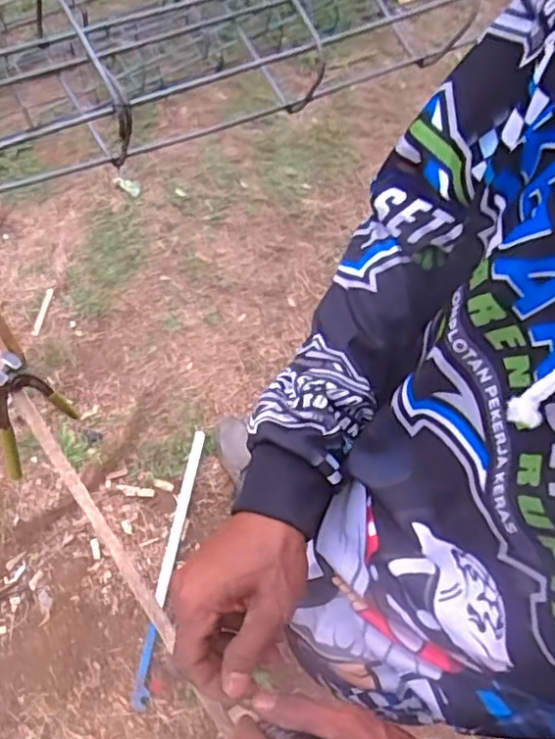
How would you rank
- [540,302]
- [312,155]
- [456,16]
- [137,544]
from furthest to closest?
[456,16] → [312,155] → [137,544] → [540,302]

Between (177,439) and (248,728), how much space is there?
1094mm

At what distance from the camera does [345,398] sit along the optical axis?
0.409 m

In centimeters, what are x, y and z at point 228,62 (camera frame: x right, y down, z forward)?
(-16.4, -87.7, 197.1)

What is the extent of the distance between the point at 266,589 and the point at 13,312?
1.359 metres

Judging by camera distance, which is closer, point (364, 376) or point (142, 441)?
point (364, 376)

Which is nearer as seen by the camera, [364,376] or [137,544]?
[364,376]

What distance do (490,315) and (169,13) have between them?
78.97 inches

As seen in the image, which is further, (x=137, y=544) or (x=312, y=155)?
(x=312, y=155)

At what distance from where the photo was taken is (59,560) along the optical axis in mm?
1242

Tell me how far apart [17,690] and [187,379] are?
788 millimetres

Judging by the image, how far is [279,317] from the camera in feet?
5.343

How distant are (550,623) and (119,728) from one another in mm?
1153

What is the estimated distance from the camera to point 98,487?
1.335m

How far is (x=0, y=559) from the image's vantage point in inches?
47.83

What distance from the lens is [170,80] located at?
1.880 m

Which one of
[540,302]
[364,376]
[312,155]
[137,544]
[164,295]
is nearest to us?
[540,302]

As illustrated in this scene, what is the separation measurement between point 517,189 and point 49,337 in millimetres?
1352

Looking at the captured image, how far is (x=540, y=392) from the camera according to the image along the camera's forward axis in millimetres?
256

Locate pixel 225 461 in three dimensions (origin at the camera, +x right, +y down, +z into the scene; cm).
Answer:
(-12.6, 21.8, 138.9)

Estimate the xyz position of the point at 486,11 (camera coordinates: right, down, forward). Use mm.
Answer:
(591, -1031, 2139)

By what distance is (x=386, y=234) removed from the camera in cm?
43.5

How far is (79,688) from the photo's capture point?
3.768 ft
